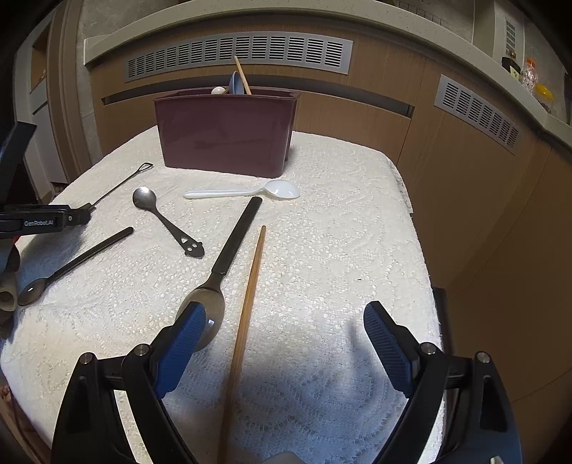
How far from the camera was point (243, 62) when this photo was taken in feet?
1.114

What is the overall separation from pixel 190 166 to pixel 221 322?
22.4cm

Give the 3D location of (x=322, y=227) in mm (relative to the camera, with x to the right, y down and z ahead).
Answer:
(37, -14, 210)

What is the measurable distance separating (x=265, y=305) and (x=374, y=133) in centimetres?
42.3

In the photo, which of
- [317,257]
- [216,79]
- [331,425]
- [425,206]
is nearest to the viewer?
[331,425]

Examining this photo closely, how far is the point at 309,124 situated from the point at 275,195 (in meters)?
0.282

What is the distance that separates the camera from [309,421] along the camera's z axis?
0.093 metres

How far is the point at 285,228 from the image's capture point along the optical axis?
0.673 feet

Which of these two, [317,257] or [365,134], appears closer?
[317,257]

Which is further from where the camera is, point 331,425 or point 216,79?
point 216,79

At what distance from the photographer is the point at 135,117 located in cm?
45.2

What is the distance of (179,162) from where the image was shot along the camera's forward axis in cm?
26.7

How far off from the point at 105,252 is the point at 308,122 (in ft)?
1.412

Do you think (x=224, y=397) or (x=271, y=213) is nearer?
(x=224, y=397)

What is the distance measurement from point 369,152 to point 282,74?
0.239 m

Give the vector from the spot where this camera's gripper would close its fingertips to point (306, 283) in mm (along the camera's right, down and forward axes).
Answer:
(15, -5, 35)

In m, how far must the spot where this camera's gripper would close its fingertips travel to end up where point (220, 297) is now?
0.048

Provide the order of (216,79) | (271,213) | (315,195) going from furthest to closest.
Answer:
(216,79) > (315,195) > (271,213)

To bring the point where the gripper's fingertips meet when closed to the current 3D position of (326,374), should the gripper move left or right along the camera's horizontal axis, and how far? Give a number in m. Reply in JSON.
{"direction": "right", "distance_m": 0.025}

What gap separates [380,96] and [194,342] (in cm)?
48.8

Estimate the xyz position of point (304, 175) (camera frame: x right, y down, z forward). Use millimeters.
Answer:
(27, -89, 281)

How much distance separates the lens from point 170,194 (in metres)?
0.228

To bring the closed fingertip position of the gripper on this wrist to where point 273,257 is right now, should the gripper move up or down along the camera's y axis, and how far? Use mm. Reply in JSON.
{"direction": "up", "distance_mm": 24}

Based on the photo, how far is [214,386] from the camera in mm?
103

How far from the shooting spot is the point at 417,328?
5.48 inches

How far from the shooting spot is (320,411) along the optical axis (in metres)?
0.098

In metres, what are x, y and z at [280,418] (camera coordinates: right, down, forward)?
(-0.002, 0.098, 0.093)
